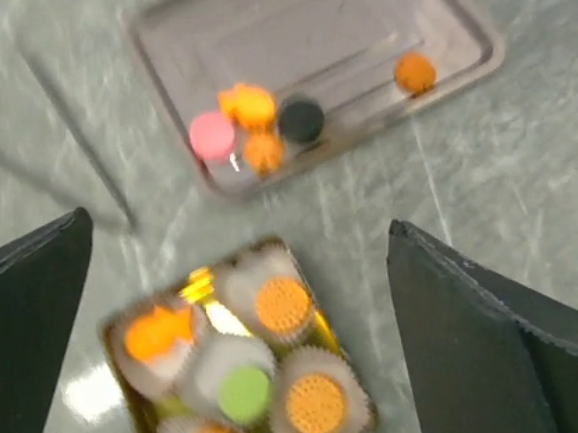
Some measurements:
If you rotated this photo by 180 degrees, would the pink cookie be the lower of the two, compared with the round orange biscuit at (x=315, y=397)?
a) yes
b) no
a
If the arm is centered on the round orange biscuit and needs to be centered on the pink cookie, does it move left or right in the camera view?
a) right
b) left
b
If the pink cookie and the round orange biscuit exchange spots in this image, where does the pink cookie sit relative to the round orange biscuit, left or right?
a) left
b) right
b
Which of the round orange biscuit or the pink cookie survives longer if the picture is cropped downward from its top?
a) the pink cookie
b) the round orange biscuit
b
